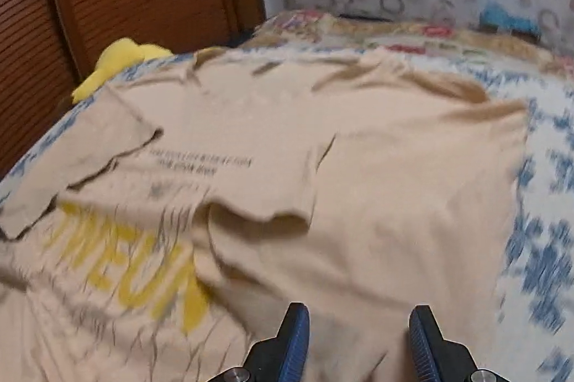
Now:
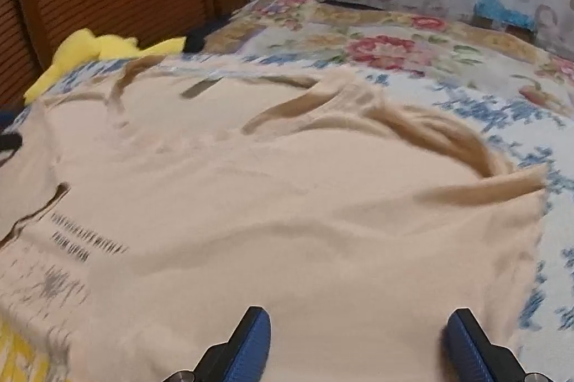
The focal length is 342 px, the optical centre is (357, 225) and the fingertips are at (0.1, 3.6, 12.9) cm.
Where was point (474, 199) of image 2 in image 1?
[475, 118]
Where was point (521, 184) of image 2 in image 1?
[509, 106]
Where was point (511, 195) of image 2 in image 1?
[500, 113]
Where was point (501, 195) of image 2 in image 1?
[494, 113]
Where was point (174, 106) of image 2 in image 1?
[247, 80]
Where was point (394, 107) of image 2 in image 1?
[421, 72]
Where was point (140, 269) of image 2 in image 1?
[246, 171]
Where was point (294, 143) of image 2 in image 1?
[352, 96]
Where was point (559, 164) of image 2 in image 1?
[541, 108]
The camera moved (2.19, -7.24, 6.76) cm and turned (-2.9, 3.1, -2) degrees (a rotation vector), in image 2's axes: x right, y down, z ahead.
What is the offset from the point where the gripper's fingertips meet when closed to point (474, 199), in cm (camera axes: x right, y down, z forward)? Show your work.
Same point in image 1: (475, 118)
Lens distortion: too large to triangulate
Estimated depth: about 15.8 cm
Right of the camera: about 5.6 cm
Down from the camera: about -1.2 cm
From the fingertips = (right, down, depth) - fingertips = (5.6, -1.2, 15.8) - (0.1, 3.6, 12.9) = (5.5, -4.8, 2.9) cm
Between the fingers? no
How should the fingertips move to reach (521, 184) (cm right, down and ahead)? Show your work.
Same point in image 1: (509, 106)
Lens distortion: too large to triangulate
Estimated depth: about 15.5 cm
Right of the camera: about 8.2 cm
Down from the camera: about -2.1 cm
From the fingertips = (right, down, depth) - fingertips = (8.2, -2.1, 15.5) - (0.1, 3.6, 12.9) = (8.1, -5.7, 2.6) cm
Between the fingers? no
